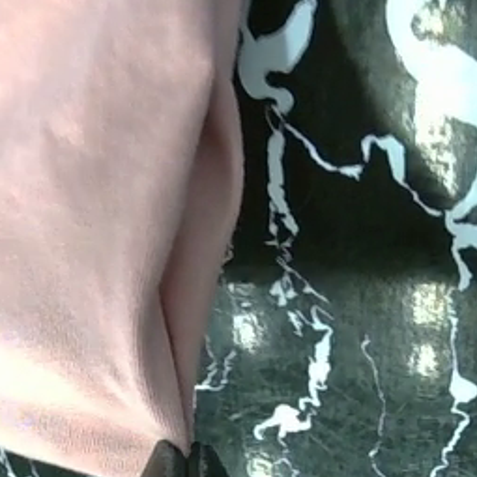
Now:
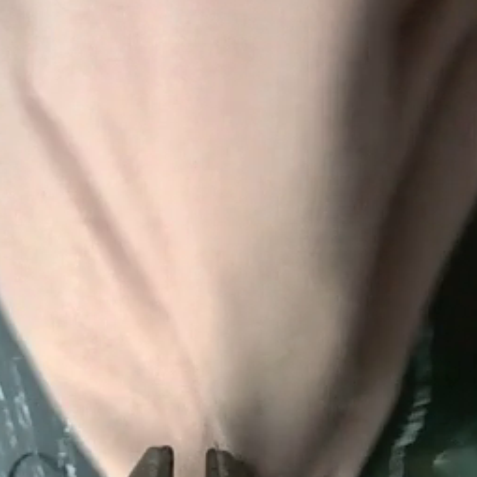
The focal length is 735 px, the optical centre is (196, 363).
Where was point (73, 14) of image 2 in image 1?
out of view
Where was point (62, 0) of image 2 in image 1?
out of view
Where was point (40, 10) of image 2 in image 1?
out of view
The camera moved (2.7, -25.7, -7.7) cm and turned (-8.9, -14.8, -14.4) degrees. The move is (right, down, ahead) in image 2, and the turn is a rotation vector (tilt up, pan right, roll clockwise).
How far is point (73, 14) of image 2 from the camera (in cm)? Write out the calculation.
Match in image 1: out of view, so can't triangulate
Estimated depth ≈ 17.0 cm
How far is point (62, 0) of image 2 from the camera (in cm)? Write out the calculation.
Match in image 1: out of view, so can't triangulate
Estimated depth ≈ 17.2 cm
